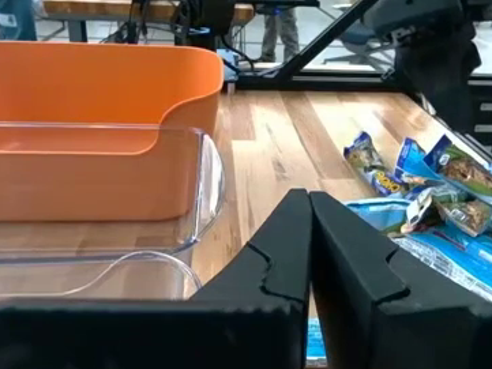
Question: how far till the fingertips are even with the orange bin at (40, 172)
A rough figure will do. Reply in plain English.
Answer: Something like 22 centimeters.

Question: How should I move, left or right, to get my gripper in line with the orange bin? Reply in plain English.
Answer: Confirmed: left.

